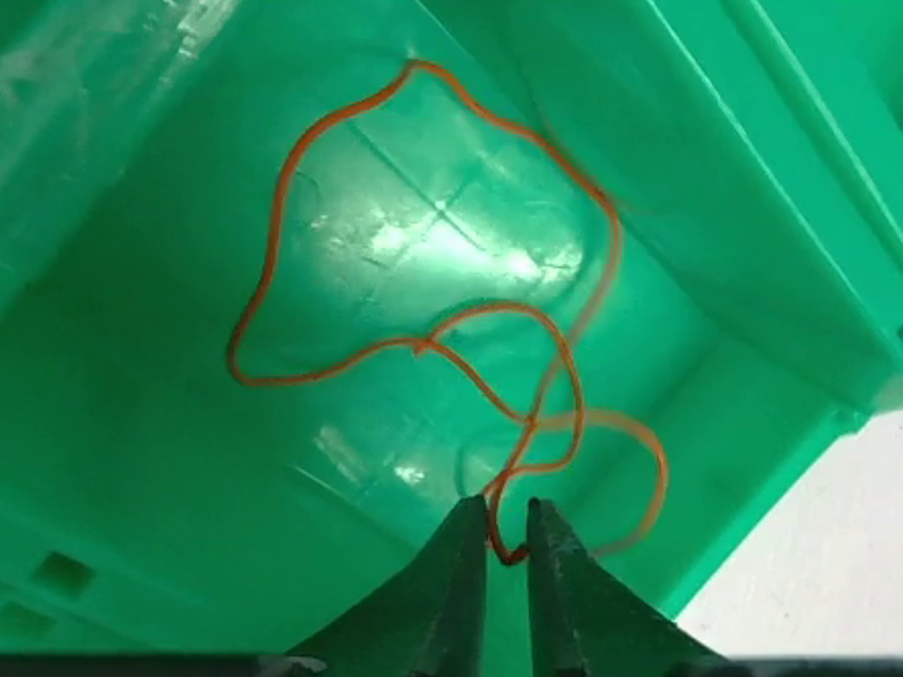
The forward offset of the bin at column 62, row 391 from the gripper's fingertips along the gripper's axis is 7 millimeters.
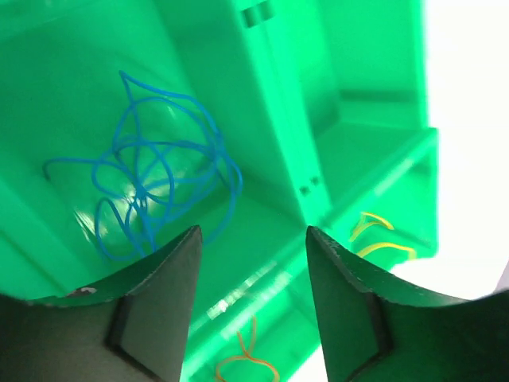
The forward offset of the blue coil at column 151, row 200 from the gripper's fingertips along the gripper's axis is 48 millimeters.
